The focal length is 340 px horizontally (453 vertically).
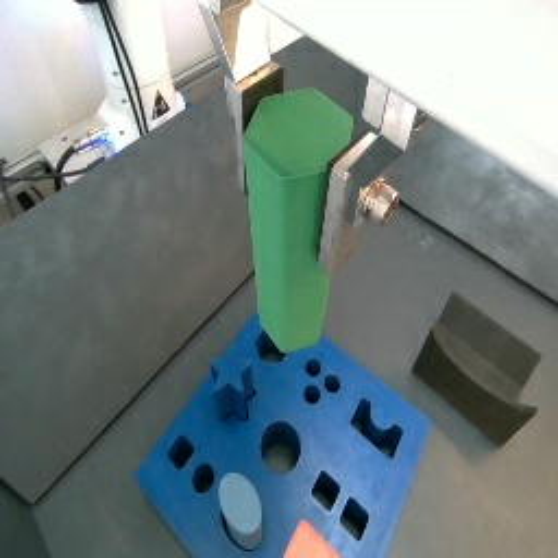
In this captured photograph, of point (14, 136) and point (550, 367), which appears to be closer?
point (550, 367)

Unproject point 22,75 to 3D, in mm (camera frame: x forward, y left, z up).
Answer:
(723, 533, 331)

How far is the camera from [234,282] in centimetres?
52.3

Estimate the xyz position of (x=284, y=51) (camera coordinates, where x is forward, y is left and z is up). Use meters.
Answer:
(0.582, -0.021, 0.296)

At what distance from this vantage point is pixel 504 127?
0.06 m

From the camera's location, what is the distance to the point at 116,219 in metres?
0.42

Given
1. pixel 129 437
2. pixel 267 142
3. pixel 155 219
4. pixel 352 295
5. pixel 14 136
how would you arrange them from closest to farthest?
pixel 267 142, pixel 129 437, pixel 155 219, pixel 352 295, pixel 14 136

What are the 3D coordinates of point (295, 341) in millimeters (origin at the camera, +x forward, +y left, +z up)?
(191, -13, -25)

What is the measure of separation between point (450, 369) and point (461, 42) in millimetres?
409

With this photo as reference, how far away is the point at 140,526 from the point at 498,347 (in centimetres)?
47.7

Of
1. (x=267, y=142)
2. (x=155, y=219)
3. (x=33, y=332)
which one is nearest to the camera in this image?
(x=267, y=142)

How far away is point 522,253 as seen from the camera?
1.756 ft

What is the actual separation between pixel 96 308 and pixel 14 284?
0.08 meters

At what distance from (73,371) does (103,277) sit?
89 millimetres

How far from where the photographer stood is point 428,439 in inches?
16.46

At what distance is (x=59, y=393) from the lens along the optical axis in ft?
1.27

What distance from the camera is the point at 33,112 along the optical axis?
76.1 cm

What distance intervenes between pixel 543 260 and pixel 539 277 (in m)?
0.02

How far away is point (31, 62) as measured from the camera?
2.376ft

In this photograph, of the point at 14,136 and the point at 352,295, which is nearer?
the point at 352,295

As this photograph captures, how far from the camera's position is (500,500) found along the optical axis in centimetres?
38.4

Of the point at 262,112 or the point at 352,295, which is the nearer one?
the point at 262,112

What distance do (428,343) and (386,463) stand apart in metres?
0.13
